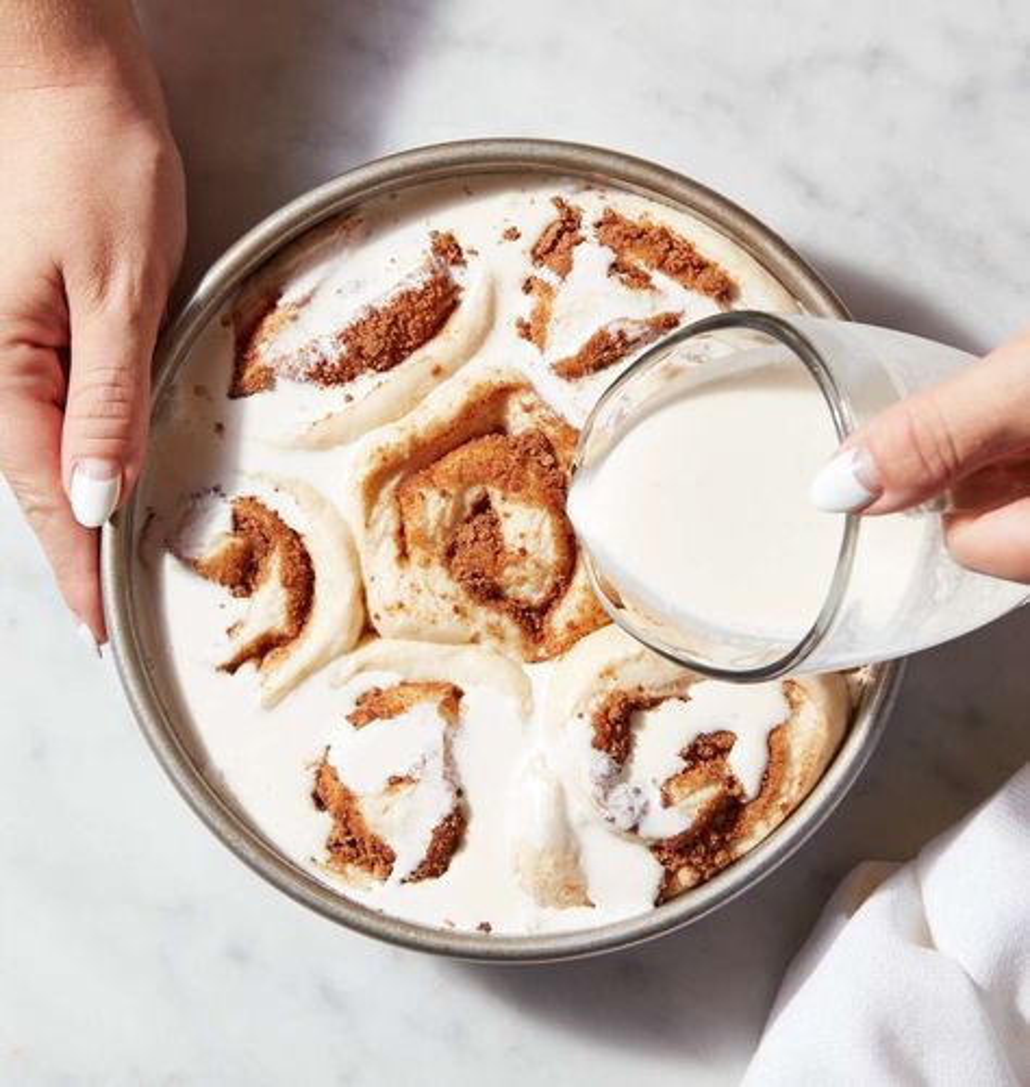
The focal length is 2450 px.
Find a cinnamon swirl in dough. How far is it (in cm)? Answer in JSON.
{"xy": [472, 522], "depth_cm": 73.1}
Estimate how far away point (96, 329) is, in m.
0.736
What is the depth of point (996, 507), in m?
0.651
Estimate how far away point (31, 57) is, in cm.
76.5
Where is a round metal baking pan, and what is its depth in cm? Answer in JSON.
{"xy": [129, 525], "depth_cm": 73.6}
